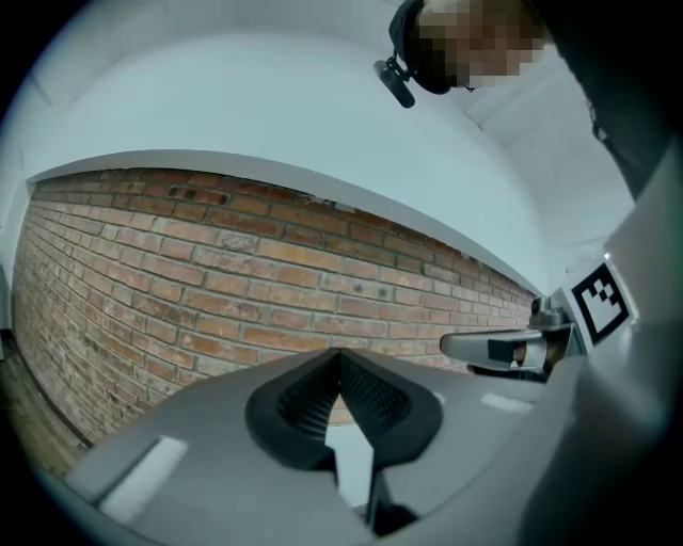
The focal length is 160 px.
How much distance separates the camera from pixel <471, 198>, in millimeters? Roughly is fine. Return JSON.

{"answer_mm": 497}

How far does pixel <213, 144> lie from the point of view of this shot, in millimeters? Roughly is fine. Return JSON.

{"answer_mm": 245}

From the viewpoint of this shot, is pixel <271, 135> under 140 millimetres away? Return JSON.

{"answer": false}

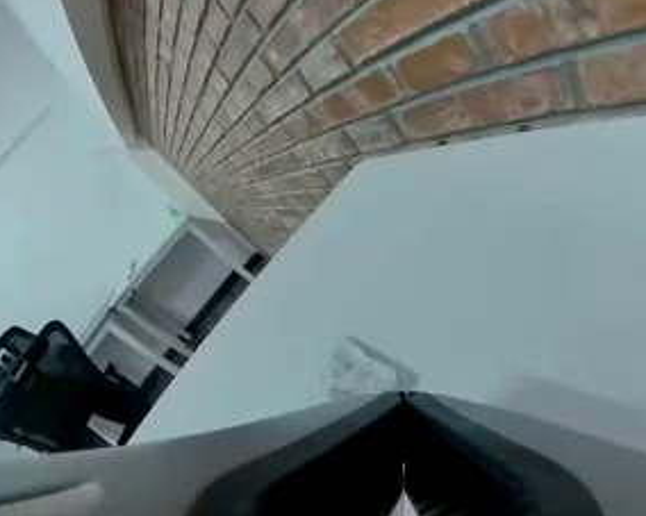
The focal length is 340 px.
How much distance separates the camera from pixel <96, 258>, in millimeters? Roughly is fine. Return JSON.

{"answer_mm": 2517}

How far does pixel <437, 255> lie from the point of view of this shot, in millimeters? Roughly is fine. Return JSON.

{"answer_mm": 248}

From the viewpoint of this shot, is pixel <285, 37> under 700 millimetres away? Return JSON.

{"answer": true}

